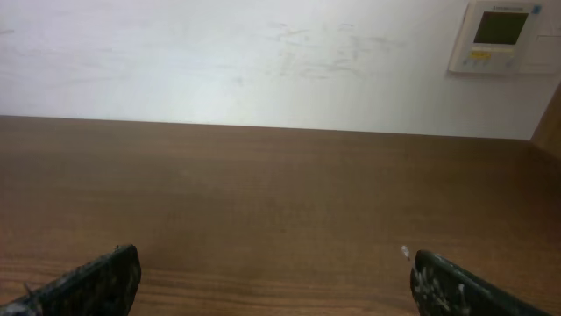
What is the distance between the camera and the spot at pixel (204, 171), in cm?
45.5 cm from the camera.
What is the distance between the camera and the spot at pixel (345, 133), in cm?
61.6 cm from the camera.
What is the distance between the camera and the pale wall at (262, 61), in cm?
56.8 cm from the camera.
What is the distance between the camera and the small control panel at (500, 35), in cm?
54.8 cm from the camera.
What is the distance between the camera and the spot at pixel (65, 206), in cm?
36.6 cm from the camera.
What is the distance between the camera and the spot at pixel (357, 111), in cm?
61.7 cm from the camera.
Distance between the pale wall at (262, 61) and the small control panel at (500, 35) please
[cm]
They're about 46.6 cm apart.
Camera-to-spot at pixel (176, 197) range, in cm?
About 39.5 cm from the camera.
